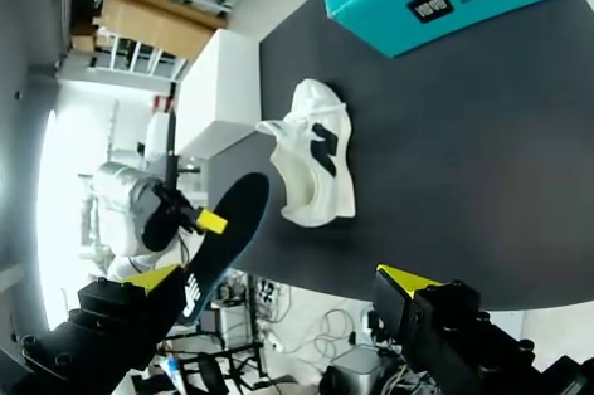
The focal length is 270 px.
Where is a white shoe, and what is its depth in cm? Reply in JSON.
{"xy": [308, 156], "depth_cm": 43.1}
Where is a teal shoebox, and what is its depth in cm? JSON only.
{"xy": [437, 8], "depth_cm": 26.2}
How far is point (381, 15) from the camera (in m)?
0.300
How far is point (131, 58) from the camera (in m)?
4.045
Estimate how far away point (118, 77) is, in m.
4.081
